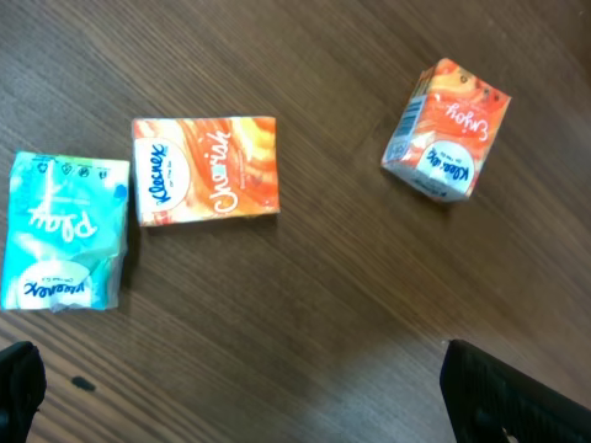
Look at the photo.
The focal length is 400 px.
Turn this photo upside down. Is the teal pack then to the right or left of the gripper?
Right
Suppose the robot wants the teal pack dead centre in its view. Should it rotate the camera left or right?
Left
